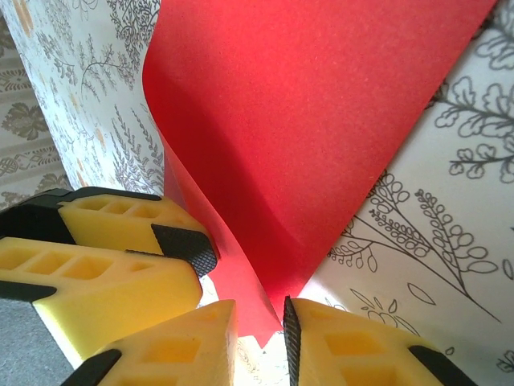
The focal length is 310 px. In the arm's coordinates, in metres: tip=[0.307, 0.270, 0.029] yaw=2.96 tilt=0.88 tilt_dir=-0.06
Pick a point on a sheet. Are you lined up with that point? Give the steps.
Sheet: at (322, 121)
Spot straight below the gripper: (298, 287)
Gap right in the picture ≈ 0.003 m
Gap up in the picture ≈ 0.055 m
Picture right, in the arm's axes = (cos(yaw), sin(yaw)) = (cos(2.96), sin(2.96)) = (-0.984, 0.181)
Picture up, in the arm's axes = (-sin(yaw), cos(yaw)) = (-0.181, -0.984)
Move = gap right · picture right + gap up · picture up = 0.003 · (-0.984, 0.181) + 0.055 · (-0.181, -0.984) = (-0.013, -0.054) m
Goal = tip + move = (0.307, 0.270) + (-0.013, -0.054) = (0.294, 0.216) m
Distance to move = √((-0.013)² + (-0.054)²) = 0.056 m
Lined up (within 0.02 m)? 0.056 ≥ 0.02, so no
